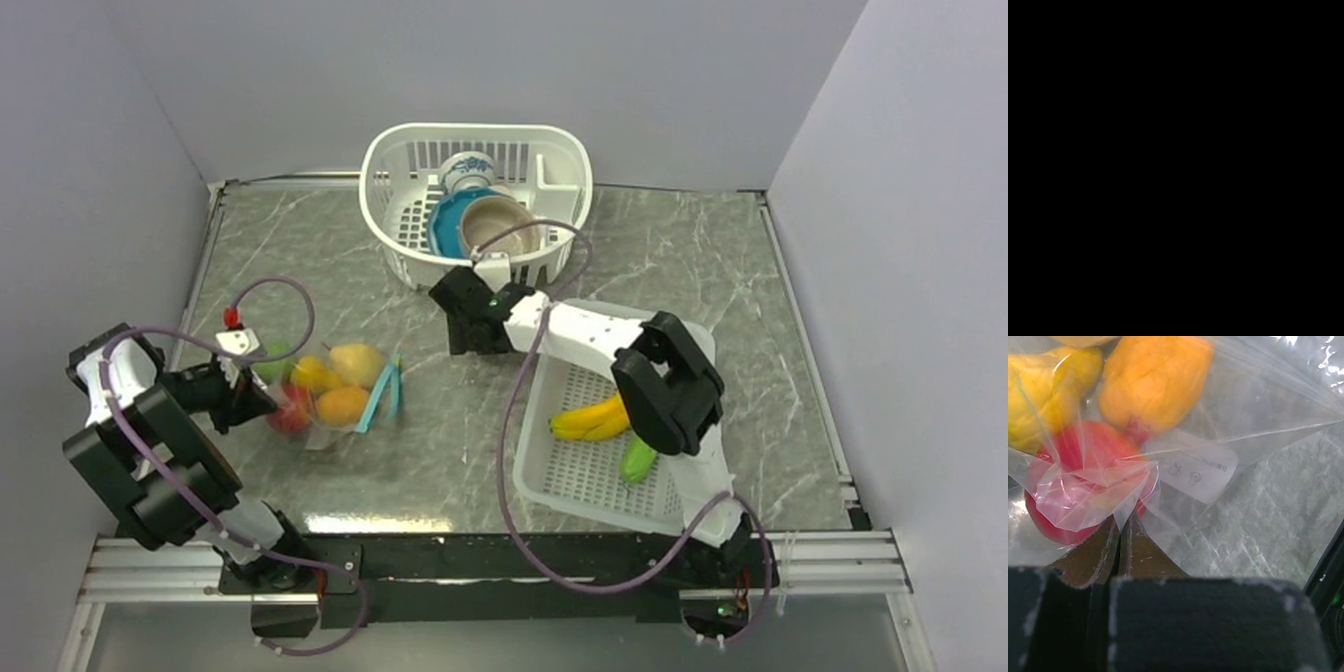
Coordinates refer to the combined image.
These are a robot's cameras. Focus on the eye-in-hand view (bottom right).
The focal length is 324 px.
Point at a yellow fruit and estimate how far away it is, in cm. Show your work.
Location: (1037, 391)
Opposite edges: (1018, 354), (1072, 420)
Apparent size = √((1072 − 1018)² + (420 − 354)²) = 85 px
Physical size ≈ 4.9 cm
Depth = focal length × physical size ÷ apparent size = 324 × 4.9 ÷ 85 = 18.7 cm
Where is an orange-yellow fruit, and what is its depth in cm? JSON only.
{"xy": [1157, 370], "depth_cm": 19.3}
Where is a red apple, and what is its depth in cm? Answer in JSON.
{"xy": [1086, 470], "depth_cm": 17.6}
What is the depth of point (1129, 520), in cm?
12.4
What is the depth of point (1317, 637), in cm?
3.0
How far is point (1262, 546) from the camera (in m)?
0.26
